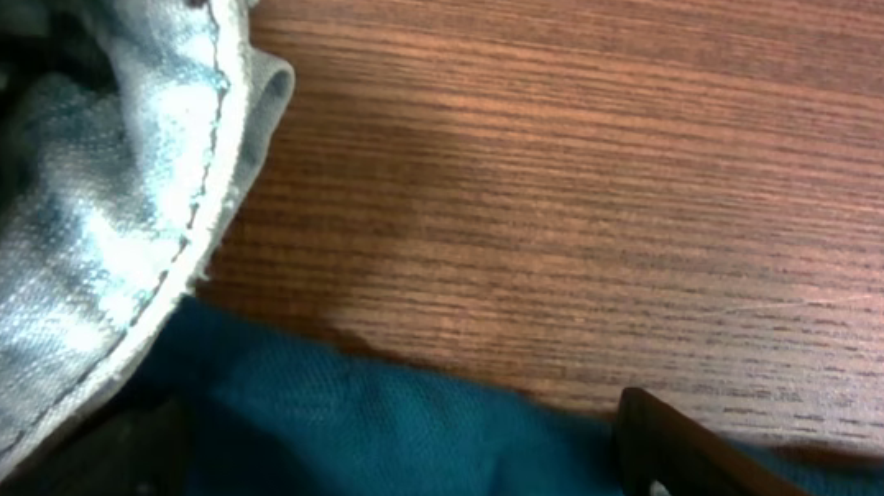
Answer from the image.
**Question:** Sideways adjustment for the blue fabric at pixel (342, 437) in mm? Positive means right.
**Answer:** -12

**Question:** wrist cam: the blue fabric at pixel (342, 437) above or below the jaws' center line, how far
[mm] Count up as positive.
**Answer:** -11

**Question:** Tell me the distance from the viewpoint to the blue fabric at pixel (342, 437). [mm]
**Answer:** 105

